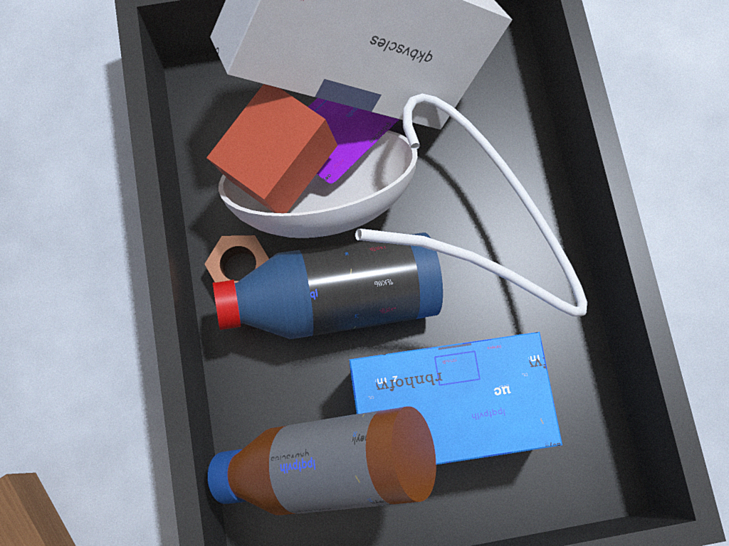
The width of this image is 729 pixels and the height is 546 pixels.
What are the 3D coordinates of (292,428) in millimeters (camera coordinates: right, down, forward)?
(-40, 85, 435)

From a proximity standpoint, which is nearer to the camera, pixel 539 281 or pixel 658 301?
pixel 658 301

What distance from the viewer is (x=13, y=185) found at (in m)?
0.564

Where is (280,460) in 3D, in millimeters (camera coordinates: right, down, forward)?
(-45, 100, 421)

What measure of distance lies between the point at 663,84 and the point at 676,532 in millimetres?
323

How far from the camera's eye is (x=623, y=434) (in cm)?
52.5

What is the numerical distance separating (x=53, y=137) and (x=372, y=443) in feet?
1.123

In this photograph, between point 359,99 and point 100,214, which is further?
point 100,214

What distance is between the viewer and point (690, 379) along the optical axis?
537 mm

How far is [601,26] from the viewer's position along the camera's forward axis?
596 mm

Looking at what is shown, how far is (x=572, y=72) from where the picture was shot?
51.8 centimetres

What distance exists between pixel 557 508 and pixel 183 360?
0.846 ft

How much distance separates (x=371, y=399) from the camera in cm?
45.6

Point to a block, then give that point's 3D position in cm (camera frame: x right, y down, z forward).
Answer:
(274, 148), at (-5.4, -7.4, 47.3)

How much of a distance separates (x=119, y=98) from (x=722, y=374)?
468mm

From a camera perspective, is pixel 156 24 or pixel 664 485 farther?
pixel 156 24

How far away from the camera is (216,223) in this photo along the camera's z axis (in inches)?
21.87

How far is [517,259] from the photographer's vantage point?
55.2cm
